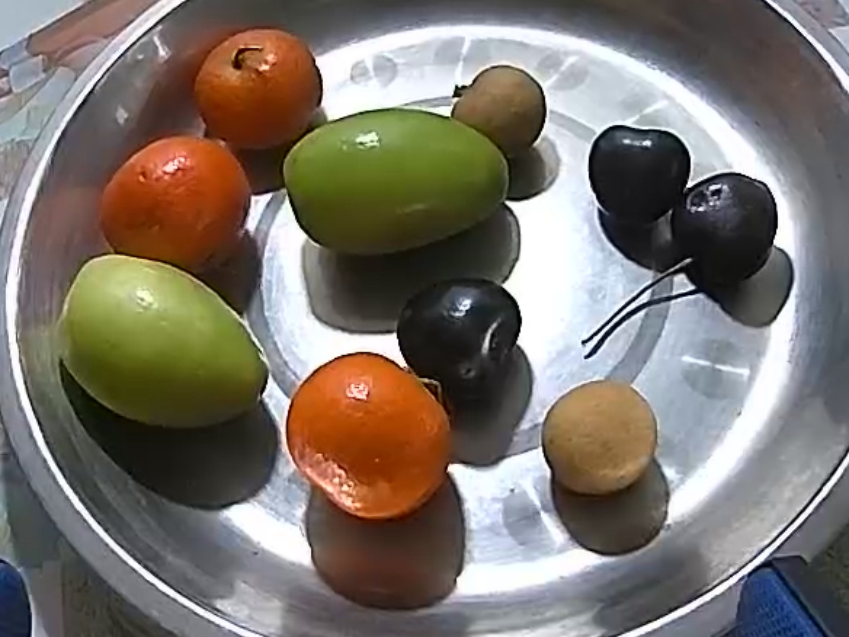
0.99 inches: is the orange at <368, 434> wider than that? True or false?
true
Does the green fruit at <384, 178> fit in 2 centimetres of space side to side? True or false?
false
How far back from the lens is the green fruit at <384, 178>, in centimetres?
That's 21.4 centimetres.
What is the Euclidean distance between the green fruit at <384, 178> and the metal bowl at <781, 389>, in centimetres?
They're about 10.9 centimetres apart.
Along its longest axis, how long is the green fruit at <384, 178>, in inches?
That's around 2.1 inches.
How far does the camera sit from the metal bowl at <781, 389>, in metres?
0.199 metres, roughly.
